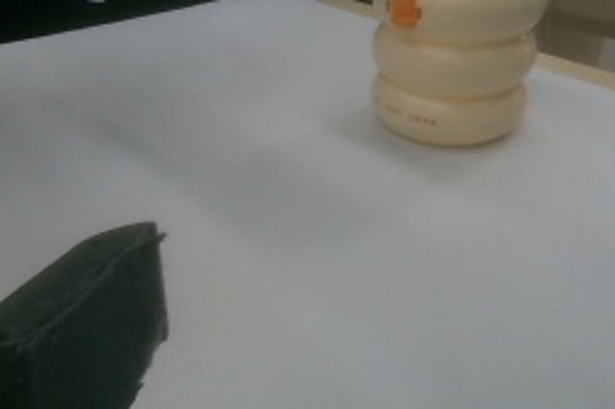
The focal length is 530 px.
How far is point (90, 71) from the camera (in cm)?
42.8
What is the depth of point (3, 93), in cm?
39.0
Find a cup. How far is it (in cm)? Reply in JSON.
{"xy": [458, 49], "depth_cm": 29.4}
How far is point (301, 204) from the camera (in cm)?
27.9
